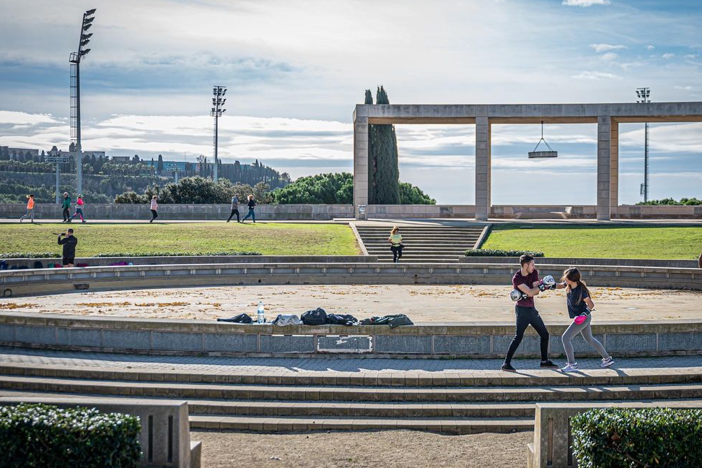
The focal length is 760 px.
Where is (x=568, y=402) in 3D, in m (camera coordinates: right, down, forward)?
(3.00, 2.32, 10.47)

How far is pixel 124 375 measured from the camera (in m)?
11.6

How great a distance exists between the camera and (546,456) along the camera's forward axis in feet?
24.2

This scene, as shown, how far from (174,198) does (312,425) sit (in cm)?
4958

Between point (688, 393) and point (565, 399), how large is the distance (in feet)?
6.08

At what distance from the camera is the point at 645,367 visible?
12.0 meters

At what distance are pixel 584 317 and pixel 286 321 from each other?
16.0ft

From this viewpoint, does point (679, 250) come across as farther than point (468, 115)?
No

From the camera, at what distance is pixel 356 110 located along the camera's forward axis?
44.7 m

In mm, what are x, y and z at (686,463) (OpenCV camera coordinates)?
(2901, 1981, 6550)

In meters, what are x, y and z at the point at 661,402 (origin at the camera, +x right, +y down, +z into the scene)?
(4.25, 2.31, 10.37)

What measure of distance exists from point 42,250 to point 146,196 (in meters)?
30.9

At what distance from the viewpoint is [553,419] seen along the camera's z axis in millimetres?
7353

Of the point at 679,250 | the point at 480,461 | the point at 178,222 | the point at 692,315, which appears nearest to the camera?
the point at 480,461

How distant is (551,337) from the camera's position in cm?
1265

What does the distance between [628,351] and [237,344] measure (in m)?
6.58

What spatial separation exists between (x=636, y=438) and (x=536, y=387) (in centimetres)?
438

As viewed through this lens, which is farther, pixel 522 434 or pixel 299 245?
pixel 299 245

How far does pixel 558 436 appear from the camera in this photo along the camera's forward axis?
7.34 meters

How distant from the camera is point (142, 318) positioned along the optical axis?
1415 cm

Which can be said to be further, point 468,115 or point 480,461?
point 468,115

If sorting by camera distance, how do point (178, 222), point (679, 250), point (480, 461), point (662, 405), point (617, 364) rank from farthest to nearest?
point (178, 222) > point (679, 250) > point (617, 364) > point (662, 405) > point (480, 461)

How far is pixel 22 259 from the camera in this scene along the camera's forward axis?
26012mm
